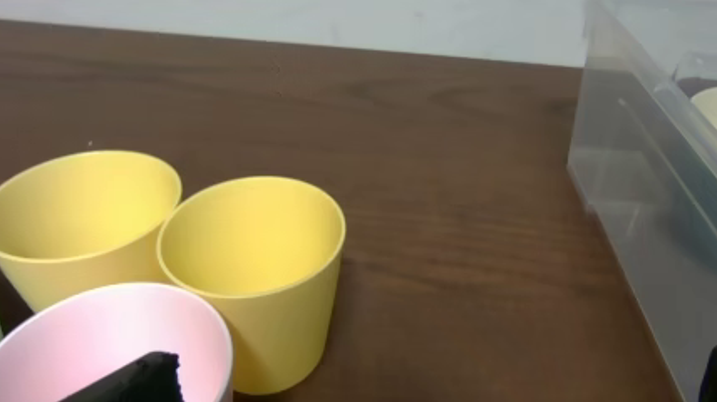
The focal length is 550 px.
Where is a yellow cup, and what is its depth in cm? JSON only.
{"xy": [253, 235], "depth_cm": 27.4}
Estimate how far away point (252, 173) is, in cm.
40.4
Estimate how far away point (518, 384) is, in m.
0.284
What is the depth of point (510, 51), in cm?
60.9
